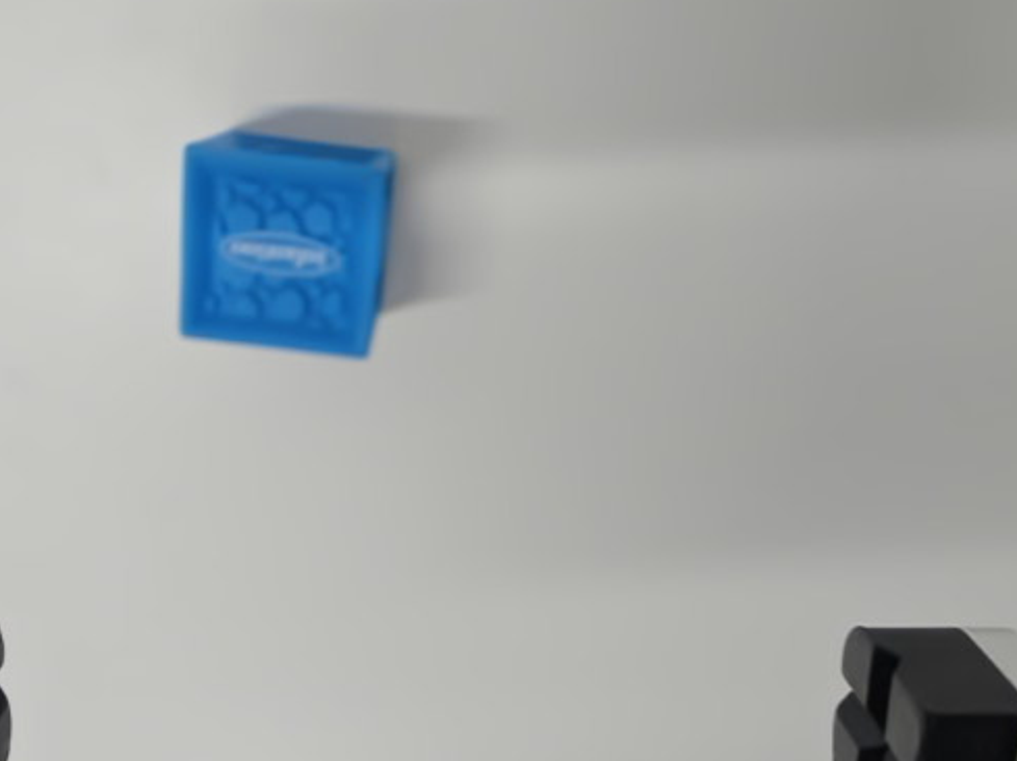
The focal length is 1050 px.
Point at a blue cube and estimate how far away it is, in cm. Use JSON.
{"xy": [288, 217], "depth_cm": 28.6}
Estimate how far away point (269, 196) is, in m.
0.285
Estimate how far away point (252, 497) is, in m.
0.364
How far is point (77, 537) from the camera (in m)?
0.370
